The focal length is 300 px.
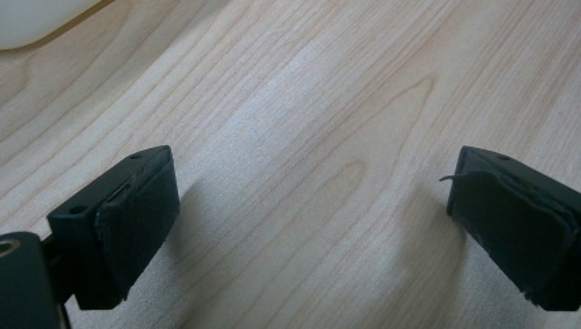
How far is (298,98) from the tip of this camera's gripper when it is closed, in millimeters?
29

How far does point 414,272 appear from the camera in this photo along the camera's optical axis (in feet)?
0.296

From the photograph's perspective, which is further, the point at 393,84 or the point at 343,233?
the point at 393,84

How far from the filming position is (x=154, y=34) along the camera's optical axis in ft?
0.419

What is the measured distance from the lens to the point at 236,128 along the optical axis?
0.360 ft

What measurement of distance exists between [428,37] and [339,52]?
0.132ft

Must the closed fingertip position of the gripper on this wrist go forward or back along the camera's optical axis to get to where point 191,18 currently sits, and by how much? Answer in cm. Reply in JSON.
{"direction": "forward", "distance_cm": 2.0}

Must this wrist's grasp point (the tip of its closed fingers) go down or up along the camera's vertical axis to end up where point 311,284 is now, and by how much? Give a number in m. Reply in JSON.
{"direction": "down", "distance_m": 0.034}

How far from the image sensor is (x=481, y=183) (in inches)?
2.86

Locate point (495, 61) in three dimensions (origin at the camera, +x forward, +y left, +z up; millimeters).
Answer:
(123, -85, 43)

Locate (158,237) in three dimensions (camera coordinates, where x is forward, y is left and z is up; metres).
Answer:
(0.076, 0.034, -0.019)

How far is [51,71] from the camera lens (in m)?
0.119

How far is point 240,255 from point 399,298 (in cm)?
4.9

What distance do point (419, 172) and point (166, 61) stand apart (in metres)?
0.108

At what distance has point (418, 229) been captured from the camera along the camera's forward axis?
3.75 inches

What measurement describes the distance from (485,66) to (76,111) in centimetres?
16.4

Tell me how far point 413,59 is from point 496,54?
3.6cm

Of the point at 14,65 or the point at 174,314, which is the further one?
the point at 14,65

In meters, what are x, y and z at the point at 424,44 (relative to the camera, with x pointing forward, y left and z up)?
(0.126, -0.057, 0.051)

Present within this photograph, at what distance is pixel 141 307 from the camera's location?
0.086m

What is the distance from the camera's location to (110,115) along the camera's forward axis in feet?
0.366

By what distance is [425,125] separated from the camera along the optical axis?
0.110 meters

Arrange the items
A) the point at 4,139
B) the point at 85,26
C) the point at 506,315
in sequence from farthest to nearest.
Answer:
the point at 85,26 → the point at 4,139 → the point at 506,315

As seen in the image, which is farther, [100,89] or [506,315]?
[100,89]

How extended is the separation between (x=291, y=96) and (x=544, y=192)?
82mm

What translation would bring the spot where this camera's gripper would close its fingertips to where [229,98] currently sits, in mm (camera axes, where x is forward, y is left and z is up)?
(3, 33, 28)

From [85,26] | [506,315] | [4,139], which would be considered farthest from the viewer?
[85,26]
